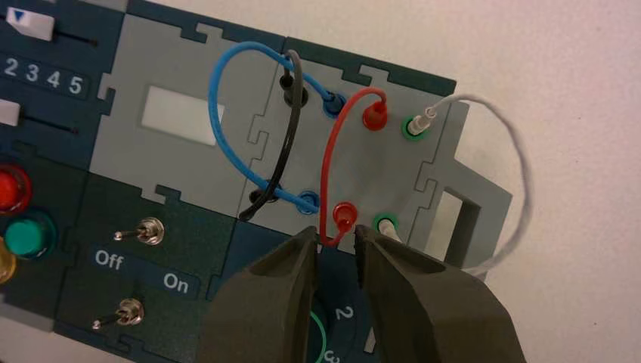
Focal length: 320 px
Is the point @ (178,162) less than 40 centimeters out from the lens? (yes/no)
yes
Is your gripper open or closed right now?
It looks nearly closed, with only a narrow gap between the fingertips.
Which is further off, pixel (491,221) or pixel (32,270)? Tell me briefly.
It would be pixel (32,270).
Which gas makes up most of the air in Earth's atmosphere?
Nitrogen
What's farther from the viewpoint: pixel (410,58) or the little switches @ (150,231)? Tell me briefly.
Pixel (410,58) is the more distant one.
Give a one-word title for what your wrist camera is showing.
Wiring
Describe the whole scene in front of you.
I'm looking down at a panel of grey and dark interlocking pieces on a pale surface, fitted with sliders, toggle switches and round coloured buttons. Blue, black, red and white cables run between sockets on the panel. My dark gripper fingers reach in from the bottom, close to the lower ends of the red and white cables.
